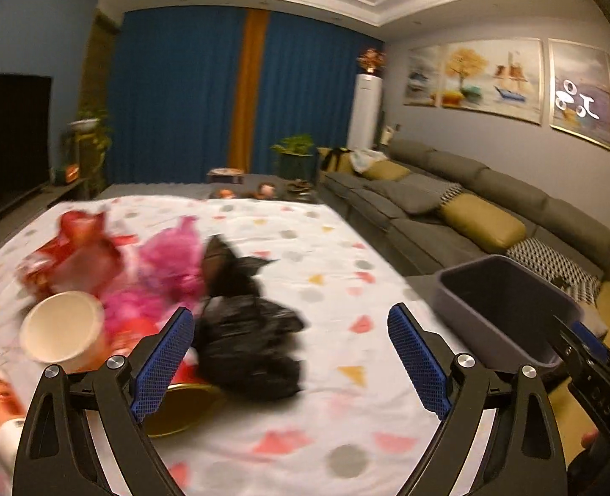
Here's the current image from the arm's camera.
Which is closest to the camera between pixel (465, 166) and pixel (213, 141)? pixel (465, 166)
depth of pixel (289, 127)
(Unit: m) 3.07 meters
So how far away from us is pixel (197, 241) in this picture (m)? 0.31 meters
